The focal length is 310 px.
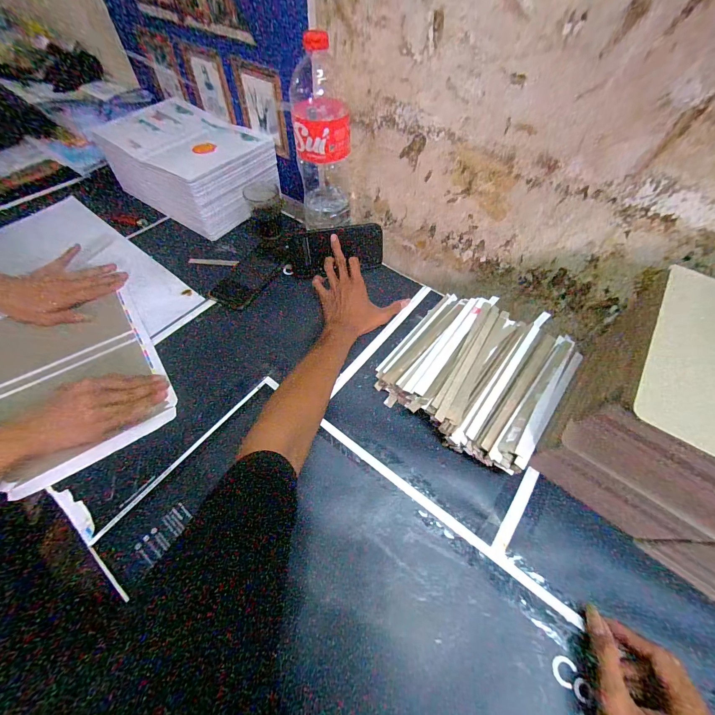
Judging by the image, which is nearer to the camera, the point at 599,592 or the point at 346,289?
the point at 599,592

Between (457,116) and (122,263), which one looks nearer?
(457,116)

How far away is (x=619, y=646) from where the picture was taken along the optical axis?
29.5cm

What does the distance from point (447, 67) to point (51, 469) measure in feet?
2.37

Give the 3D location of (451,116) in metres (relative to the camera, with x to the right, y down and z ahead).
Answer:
(0.133, -0.342, 0.445)

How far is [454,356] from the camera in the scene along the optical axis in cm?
45.2

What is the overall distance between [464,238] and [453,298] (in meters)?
0.11

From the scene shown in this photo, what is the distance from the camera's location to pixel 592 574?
348mm

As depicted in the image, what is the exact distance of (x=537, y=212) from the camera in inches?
18.21

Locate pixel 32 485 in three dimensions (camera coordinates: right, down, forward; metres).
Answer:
(-0.400, 0.158, 0.386)

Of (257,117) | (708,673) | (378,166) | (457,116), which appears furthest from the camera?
(257,117)

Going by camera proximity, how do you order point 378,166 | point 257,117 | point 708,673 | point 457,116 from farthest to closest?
point 257,117 → point 378,166 → point 457,116 → point 708,673

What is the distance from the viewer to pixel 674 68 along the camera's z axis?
30.8 cm

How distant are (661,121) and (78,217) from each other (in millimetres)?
972

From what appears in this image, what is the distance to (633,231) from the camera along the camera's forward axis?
413 millimetres

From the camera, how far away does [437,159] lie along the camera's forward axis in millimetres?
494

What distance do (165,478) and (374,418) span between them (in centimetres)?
27.9

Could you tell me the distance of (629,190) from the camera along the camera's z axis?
0.39 m

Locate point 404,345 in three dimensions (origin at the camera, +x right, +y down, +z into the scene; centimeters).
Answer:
(7.7, -2.0, 51.5)

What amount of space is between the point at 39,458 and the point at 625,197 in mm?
806

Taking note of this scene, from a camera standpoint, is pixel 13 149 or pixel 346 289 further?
pixel 13 149

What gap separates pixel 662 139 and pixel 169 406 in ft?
2.24

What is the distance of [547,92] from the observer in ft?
1.22
